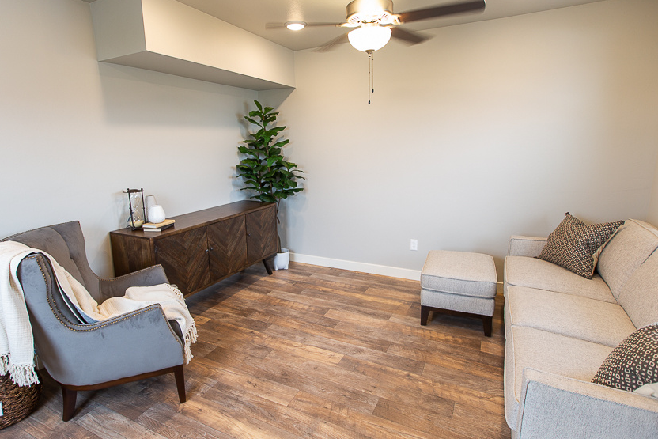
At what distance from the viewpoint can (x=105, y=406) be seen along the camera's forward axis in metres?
1.96

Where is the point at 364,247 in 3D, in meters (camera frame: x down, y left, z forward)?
(0.31, -0.38, 4.03)

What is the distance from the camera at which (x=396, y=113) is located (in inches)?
141

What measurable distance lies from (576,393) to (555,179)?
2.46 m

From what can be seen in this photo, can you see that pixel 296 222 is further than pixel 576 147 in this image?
Yes

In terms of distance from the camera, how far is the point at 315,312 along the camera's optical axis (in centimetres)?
310

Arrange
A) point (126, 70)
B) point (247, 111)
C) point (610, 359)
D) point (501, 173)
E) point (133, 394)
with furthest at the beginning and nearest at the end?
point (247, 111), point (501, 173), point (126, 70), point (133, 394), point (610, 359)

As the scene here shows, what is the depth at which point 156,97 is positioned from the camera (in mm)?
3002

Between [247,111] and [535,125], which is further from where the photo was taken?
[247,111]

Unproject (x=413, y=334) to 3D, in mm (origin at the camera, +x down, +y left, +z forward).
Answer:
(858, -622, 2757)

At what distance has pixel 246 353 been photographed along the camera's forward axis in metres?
2.48

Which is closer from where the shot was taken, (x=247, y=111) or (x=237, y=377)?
(x=237, y=377)

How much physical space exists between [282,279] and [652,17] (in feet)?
12.1

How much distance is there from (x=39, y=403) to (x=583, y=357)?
110 inches

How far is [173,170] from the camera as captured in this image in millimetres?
3250

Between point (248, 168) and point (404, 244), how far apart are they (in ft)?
6.07

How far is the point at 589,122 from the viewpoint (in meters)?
3.00

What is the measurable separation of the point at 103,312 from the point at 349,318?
1.78m

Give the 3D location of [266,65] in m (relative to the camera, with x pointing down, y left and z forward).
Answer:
(-1.49, 0.62, 3.47)

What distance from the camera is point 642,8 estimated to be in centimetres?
273

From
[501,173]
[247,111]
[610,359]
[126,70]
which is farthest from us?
[247,111]

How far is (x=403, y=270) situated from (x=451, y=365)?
5.04ft

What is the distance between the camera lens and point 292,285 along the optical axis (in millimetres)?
3672
